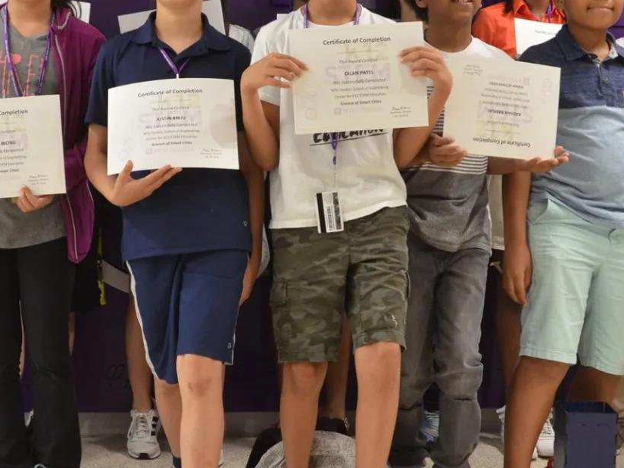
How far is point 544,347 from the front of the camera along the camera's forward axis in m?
2.23

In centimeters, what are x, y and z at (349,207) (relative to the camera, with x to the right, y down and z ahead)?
(9, -7, 201)

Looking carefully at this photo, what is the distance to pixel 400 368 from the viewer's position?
6.86 feet

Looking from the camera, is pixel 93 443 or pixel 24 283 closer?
pixel 24 283

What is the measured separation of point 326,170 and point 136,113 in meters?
0.49

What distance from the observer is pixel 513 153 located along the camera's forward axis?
2098 millimetres

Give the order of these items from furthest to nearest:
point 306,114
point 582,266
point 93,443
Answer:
point 93,443 → point 582,266 → point 306,114

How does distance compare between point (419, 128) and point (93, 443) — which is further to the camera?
point (93, 443)

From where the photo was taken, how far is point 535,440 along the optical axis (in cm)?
231

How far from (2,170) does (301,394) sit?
0.97 metres

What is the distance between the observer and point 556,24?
2894mm

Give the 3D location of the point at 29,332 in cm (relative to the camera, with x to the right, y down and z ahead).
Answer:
(-78, 27, 215)

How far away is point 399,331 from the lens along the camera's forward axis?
2005 millimetres

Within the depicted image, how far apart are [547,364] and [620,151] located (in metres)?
0.62

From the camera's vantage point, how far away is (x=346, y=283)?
6.80 ft

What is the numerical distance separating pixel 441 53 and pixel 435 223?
47cm

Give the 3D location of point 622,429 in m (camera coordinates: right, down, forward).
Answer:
(1.13, 0.71, 2.99)

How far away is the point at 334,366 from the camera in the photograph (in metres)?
2.79

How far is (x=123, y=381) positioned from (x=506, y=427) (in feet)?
4.72

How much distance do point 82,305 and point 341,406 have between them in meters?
1.00

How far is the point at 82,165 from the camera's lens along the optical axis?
7.09 ft

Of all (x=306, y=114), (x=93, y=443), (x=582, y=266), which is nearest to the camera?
(x=306, y=114)
